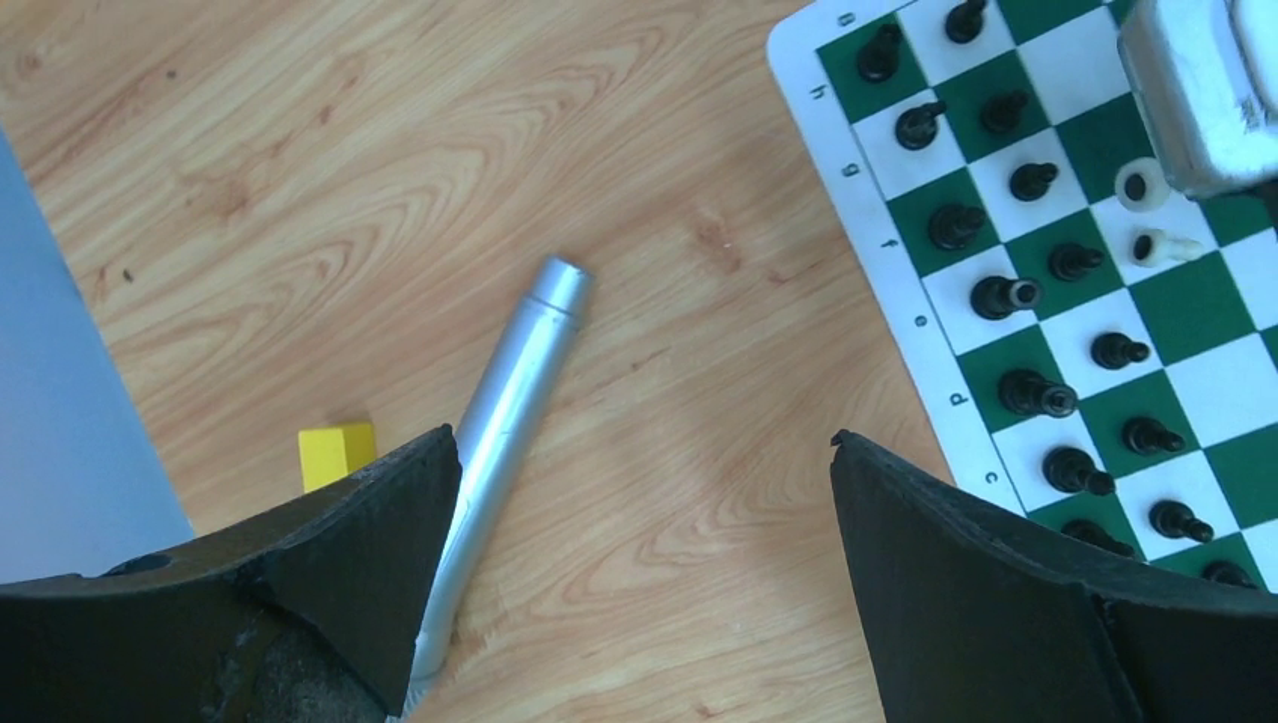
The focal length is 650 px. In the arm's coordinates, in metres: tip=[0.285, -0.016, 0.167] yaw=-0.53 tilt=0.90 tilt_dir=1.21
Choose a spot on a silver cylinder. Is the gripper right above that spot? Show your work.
Silver cylinder: at (508, 402)
Spot straight below the gripper: (713, 402)
Offset right in the picture ~ -0.088 m
Offset up in the picture ~ 0.000 m
Picture right, in the arm's axes = (cos(yaw), sin(yaw)) = (cos(-0.53), sin(-0.53)) = (0.863, -0.506)
Picture up, in the arm's axes = (-sin(yaw), cos(yaw)) = (0.506, 0.863)
Move = offset right * picture right + offset up * picture up = -0.088 * (0.863, -0.506) + 0.000 * (0.506, 0.863) = (-0.076, 0.045) m
Goal = tip + move = (0.285, -0.016) + (-0.076, 0.045) = (0.209, 0.029) m
Length of the move = sqrt((-0.076)**2 + 0.045**2) = 0.088 m
Lined up (within 0.02 m)? 0.088 >= 0.02, so no
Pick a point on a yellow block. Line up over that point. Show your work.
Yellow block: at (339, 448)
Spot straight below the gripper: (713, 402)
Offset right in the picture ~ -0.175 m
Offset up in the picture ~ -0.025 m
Picture right, in the arm's axes = (cos(yaw), sin(yaw)) = (cos(-0.53), sin(-0.53)) = (0.863, -0.506)
Picture up, in the arm's axes = (-sin(yaw), cos(yaw)) = (0.506, 0.863)
Move = offset right * picture right + offset up * picture up = -0.175 * (0.863, -0.506) + (-0.025) * (0.506, 0.863) = (-0.164, 0.067) m
Goal = tip + move = (0.285, -0.016) + (-0.164, 0.067) = (0.121, 0.051) m
Length of the move = sqrt((-0.164)**2 + 0.067**2) = 0.177 m
Already lined up (within 0.02 m)? 0.177 >= 0.02, so no
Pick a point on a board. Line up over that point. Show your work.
Board: at (1195, 308)
Spot straight below the gripper: (713, 402)
Offset right in the picture ~ 0.198 m
Offset up in the picture ~ 0.044 m
Picture right, in the arm's axes = (cos(yaw), sin(yaw)) = (cos(-0.53), sin(-0.53)) = (0.863, -0.506)
Picture up, in the arm's axes = (-sin(yaw), cos(yaw)) = (0.506, 0.863)
Move = offset right * picture right + offset up * picture up = 0.198 * (0.863, -0.506) + 0.044 * (0.506, 0.863) = (0.193, -0.062) m
Goal = tip + move = (0.285, -0.016) + (0.193, -0.062) = (0.478, -0.078) m
Length of the move = sqrt(0.193**2 + (-0.062)**2) = 0.203 m
Already lined up (within 0.02 m)? 0.203 >= 0.02, so no
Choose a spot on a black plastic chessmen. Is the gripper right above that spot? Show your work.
Black plastic chessmen: at (1031, 395)
Spot straight below the gripper: (713, 402)
Offset right in the picture ~ 0.129 m
Offset up in the picture ~ 0.007 m
Picture right, in the arm's axes = (cos(yaw), sin(yaw)) = (cos(-0.53), sin(-0.53)) = (0.863, -0.506)
Picture up, in the arm's axes = (-sin(yaw), cos(yaw)) = (0.506, 0.863)
Move = offset right * picture right + offset up * picture up = 0.129 * (0.863, -0.506) + 0.007 * (0.506, 0.863) = (0.115, -0.059) m
Goal = tip + move = (0.285, -0.016) + (0.115, -0.059) = (0.400, -0.075) m
Length of the move = sqrt(0.115**2 + (-0.059)**2) = 0.129 m
Lined up (within 0.02 m)? 0.129 >= 0.02, so no
